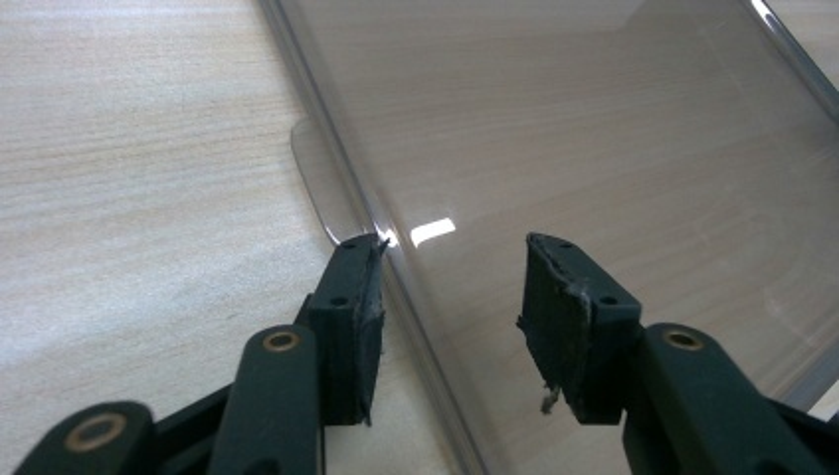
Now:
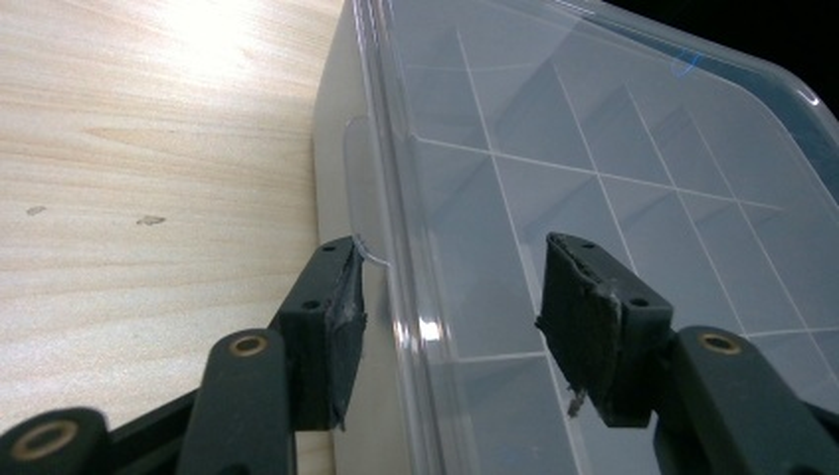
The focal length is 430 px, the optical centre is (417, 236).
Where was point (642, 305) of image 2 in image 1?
on the gripper
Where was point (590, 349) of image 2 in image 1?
on the gripper
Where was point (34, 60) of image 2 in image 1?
out of view
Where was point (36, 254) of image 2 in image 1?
out of view
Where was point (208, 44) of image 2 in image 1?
out of view
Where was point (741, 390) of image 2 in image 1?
on the gripper
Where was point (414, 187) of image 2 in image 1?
moved
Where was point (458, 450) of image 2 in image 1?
moved
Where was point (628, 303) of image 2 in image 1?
on the gripper
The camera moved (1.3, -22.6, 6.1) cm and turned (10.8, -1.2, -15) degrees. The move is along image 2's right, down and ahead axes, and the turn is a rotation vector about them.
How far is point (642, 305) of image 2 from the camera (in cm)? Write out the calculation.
Same point in image 1: it moves with the camera, so can't triangulate
Depth by eye ≈ 7.2 cm
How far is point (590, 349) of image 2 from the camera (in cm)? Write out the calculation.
Same point in image 1: it moves with the camera, so can't triangulate
Depth by eye ≈ 8.0 cm
